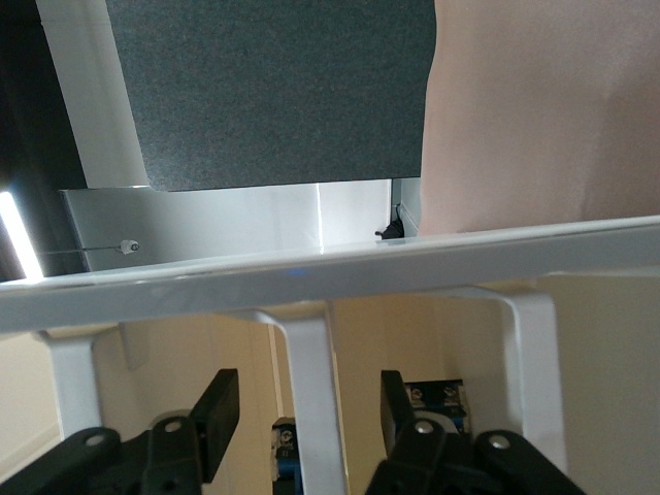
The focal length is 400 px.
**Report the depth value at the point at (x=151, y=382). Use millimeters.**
140 millimeters from the camera.

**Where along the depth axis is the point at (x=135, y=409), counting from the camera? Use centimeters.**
Depth: 12.9 centimeters.

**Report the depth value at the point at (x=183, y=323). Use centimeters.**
17.1 centimeters.

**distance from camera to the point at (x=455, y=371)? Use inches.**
About 7.9 inches.

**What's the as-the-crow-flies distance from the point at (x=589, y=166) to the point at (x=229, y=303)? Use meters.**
Best guess: 0.218 meters.

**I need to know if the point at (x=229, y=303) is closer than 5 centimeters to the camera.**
No.

